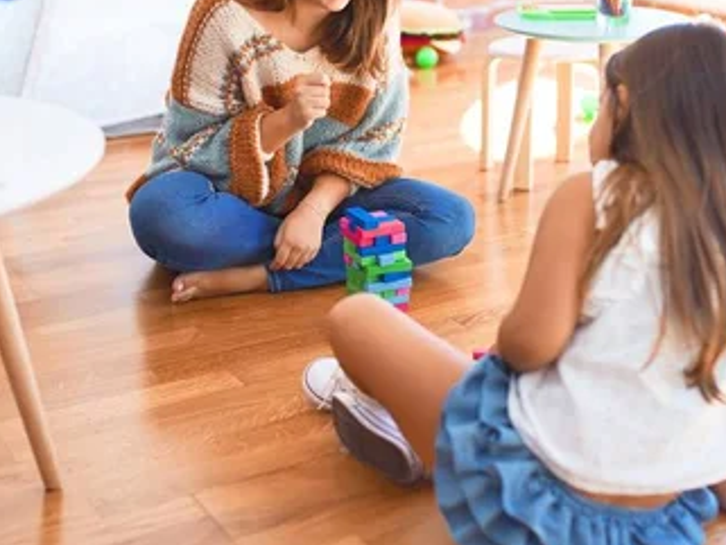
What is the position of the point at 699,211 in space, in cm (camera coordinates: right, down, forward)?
(28, -5, 107)

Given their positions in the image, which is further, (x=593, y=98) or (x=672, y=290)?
(x=593, y=98)

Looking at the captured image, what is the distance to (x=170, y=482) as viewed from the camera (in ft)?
4.57

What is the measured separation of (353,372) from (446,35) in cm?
238

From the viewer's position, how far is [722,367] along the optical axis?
44.3 inches

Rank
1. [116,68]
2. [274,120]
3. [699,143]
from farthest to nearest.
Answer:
[116,68]
[274,120]
[699,143]

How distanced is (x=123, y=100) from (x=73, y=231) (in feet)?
2.21

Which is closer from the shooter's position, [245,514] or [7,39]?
[245,514]

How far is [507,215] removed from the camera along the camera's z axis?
90.0 inches

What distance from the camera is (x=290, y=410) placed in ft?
5.09

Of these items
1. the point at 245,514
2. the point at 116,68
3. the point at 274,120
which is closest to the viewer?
the point at 245,514

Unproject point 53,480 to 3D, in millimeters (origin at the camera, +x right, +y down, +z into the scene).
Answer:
(-325, 218, 1373)

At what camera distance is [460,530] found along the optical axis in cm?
119

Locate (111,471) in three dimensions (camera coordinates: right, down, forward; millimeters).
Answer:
(-273, 216, 1419)

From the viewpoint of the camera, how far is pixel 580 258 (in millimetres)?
1101

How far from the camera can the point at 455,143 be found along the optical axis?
2774 millimetres

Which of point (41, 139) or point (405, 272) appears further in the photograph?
point (405, 272)

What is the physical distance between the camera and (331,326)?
53.9 inches

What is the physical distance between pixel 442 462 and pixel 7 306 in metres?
0.45

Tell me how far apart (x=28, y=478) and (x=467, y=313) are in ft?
2.27

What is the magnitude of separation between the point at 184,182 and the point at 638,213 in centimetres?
98

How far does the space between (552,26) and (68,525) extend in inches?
49.9

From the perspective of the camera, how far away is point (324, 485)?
54.4 inches
